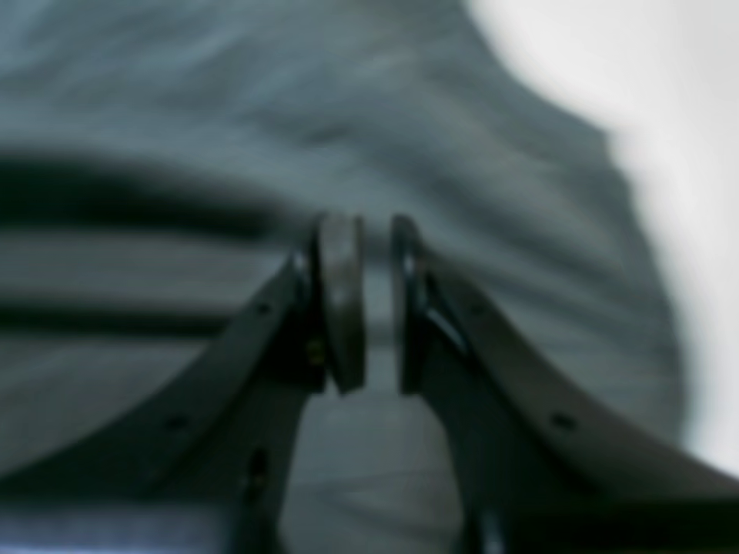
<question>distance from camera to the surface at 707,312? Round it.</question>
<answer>approximately 18 centimetres</answer>
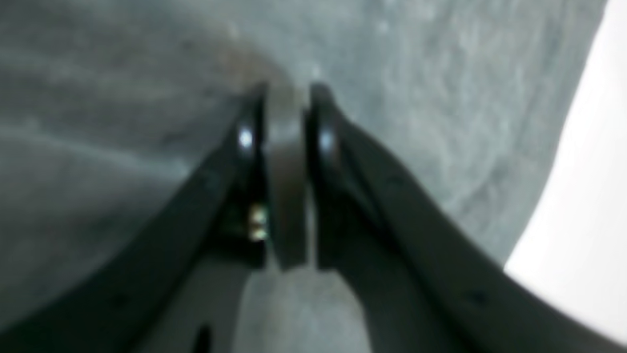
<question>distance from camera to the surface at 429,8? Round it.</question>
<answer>approximately 13 centimetres</answer>
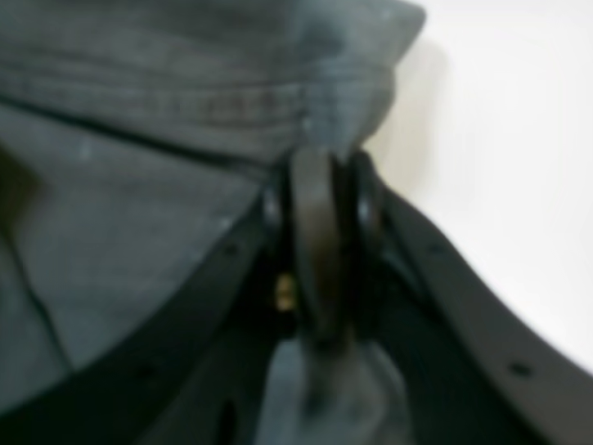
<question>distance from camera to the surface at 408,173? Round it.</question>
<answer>approximately 12 centimetres</answer>
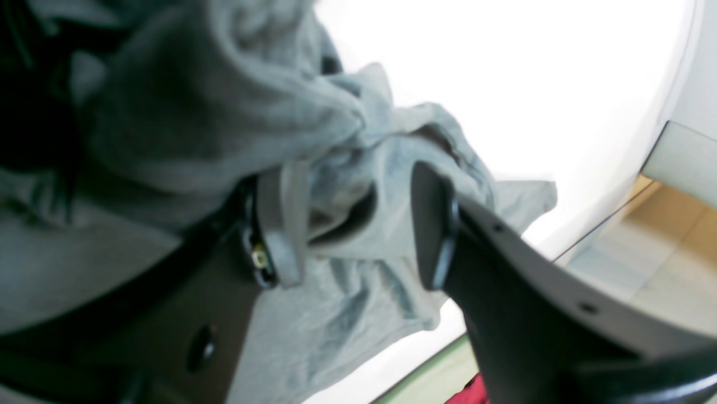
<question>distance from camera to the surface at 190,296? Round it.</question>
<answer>approximately 6 centimetres</answer>
